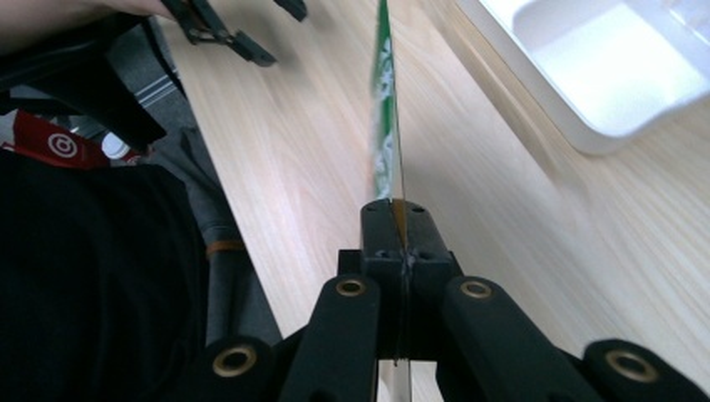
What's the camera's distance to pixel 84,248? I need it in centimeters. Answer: 35.3 cm
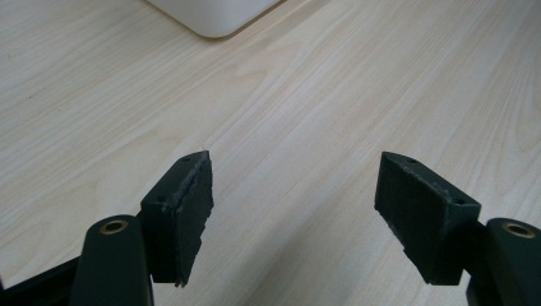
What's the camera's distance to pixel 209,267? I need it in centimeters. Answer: 14.0 cm
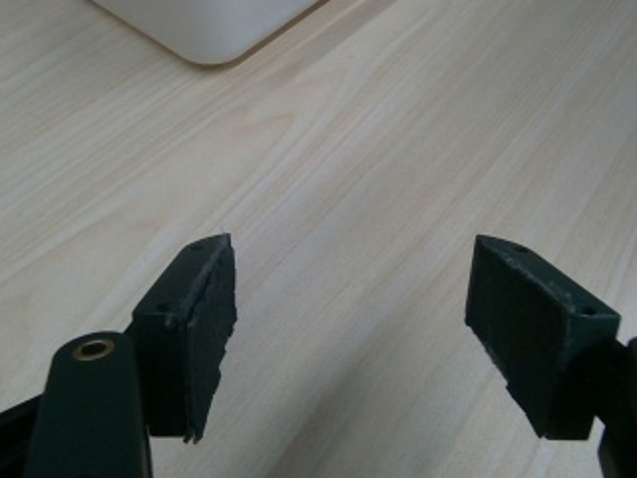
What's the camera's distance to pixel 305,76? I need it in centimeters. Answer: 21.9 cm
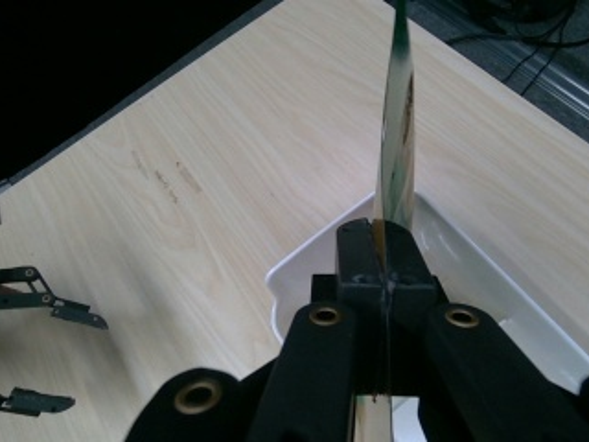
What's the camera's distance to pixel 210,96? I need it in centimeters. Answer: 47.4 cm
